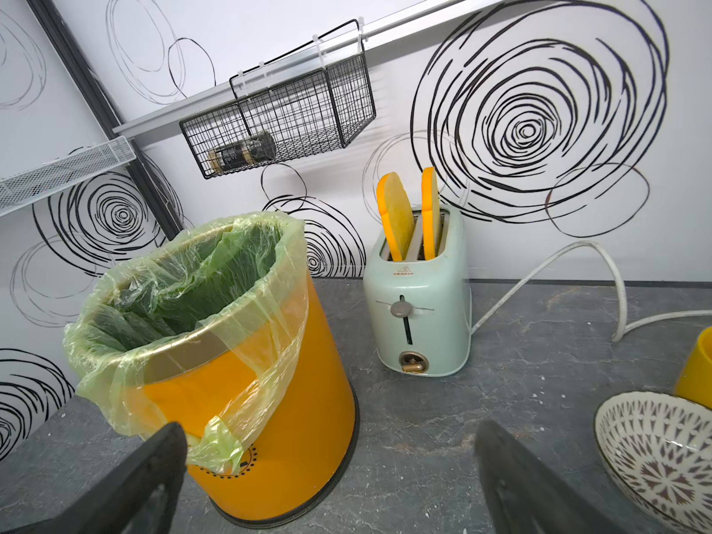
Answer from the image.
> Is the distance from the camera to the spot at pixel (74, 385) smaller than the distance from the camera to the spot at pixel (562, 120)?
No.
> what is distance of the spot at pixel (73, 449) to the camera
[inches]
18.9 in.
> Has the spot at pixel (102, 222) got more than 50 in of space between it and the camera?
No.
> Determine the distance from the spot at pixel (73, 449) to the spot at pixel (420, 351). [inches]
24.1 in.
